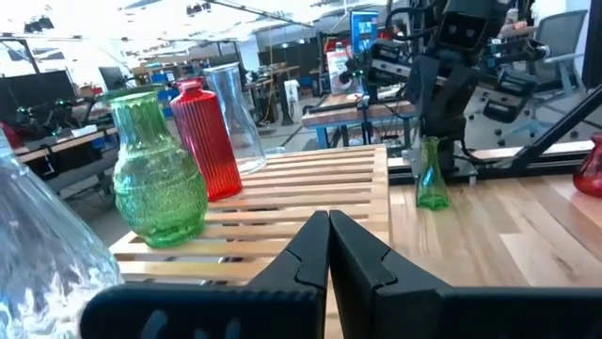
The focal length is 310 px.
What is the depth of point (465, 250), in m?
0.44
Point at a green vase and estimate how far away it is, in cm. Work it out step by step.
Position in the image: (157, 179)
Edge pixels: (147, 86), (167, 246)
Size in the image = sqrt((167 - 147)^2 + (246 - 86)^2) = 161 px
Real size: about 13.3 cm
Distance = focal length * real size / size in the image = 310 * 13.3 / 161 = 25.6 cm
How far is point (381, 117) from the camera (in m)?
1.65
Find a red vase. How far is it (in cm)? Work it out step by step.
Position in the image: (195, 104)
Edge pixels: (187, 81), (223, 198)
Size in the image = sqrt((223 - 187)^2 + (198 - 81)^2) = 122 px
Real size: about 13.2 cm
Distance = focal length * real size / size in the image = 310 * 13.2 / 122 = 33.5 cm
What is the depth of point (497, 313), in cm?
3.6
